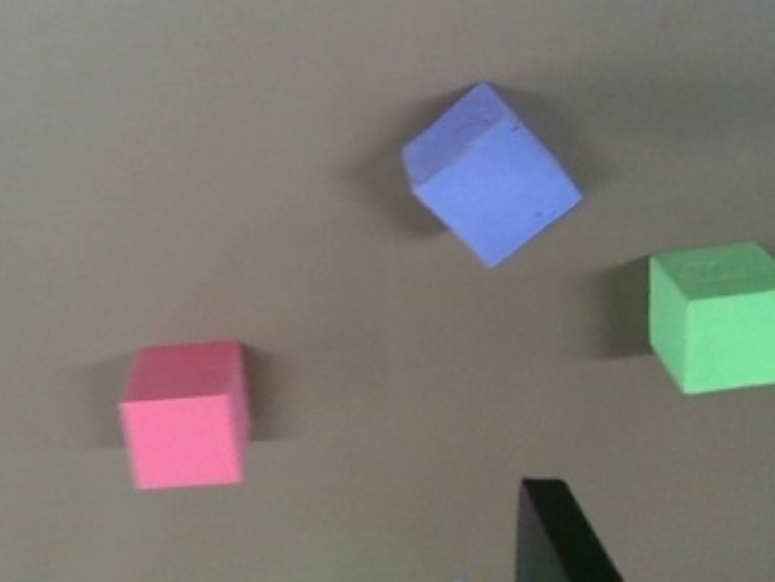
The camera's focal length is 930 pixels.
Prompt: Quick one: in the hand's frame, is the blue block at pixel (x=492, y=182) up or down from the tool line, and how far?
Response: 3.2 centimeters up

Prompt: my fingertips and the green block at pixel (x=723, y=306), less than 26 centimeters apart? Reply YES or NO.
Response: NO

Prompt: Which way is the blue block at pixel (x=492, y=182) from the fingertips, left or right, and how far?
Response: 10.3 centimeters to the right

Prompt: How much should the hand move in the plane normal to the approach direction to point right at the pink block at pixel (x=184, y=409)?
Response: 5.7 centimeters to the left; 9.8 centimeters down

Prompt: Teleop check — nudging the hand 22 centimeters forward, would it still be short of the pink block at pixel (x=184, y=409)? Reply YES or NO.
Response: YES

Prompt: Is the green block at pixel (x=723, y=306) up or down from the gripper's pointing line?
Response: down

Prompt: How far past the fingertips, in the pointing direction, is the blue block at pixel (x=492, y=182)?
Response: 30.0 centimeters

